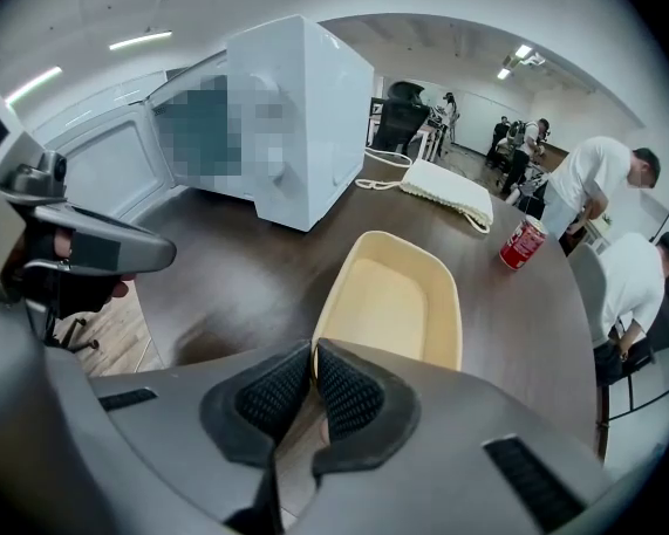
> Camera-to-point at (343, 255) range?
Roughly 23.6 centimetres.
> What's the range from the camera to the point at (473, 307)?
Roughly 19.9 centimetres.
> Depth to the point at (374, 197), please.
Roughly 34.1 centimetres.
